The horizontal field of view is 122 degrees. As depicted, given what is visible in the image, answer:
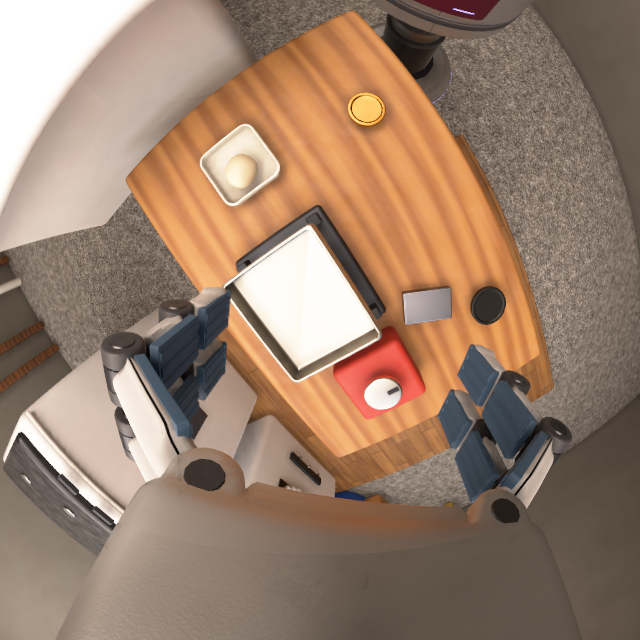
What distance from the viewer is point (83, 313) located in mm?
1571

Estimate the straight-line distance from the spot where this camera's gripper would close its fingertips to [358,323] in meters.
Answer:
0.284

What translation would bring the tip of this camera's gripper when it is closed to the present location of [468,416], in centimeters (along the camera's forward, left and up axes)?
(-2.0, -5.9, -2.6)

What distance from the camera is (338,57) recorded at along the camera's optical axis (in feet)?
1.195

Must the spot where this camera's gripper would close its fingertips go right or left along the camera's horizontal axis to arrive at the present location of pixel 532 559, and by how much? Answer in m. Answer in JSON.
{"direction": "right", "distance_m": 0.027}

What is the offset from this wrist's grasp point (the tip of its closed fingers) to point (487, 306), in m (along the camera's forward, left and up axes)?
(0.345, -0.296, 0.045)

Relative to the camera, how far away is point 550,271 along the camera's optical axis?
1.264m

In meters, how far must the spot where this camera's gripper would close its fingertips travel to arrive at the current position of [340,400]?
0.489

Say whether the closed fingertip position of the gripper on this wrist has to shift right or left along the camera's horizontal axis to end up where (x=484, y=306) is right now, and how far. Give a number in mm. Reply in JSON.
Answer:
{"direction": "right", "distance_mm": 289}

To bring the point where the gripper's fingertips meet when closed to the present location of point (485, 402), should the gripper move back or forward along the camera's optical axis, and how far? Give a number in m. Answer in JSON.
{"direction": "back", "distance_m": 0.028}

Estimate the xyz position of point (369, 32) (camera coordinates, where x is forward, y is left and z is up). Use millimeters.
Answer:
(339, -85, 491)

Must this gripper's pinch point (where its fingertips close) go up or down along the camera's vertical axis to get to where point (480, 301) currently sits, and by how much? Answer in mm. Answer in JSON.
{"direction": "up", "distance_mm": 54}

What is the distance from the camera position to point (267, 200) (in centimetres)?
47.1

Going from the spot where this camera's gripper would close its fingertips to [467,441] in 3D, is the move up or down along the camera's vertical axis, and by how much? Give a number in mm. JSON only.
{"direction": "down", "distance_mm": 35}

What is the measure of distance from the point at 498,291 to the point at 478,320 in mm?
66

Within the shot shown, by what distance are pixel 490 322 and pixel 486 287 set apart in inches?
2.76

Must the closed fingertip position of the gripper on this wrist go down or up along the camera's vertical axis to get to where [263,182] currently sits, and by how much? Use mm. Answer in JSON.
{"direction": "up", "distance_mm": 238}

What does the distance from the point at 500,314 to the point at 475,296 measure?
0.069m

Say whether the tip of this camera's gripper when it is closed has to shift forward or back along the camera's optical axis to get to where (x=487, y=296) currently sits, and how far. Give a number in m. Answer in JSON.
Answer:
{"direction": "forward", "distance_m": 0.338}

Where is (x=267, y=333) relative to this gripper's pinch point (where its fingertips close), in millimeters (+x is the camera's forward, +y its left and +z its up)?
(290, 90, 0)
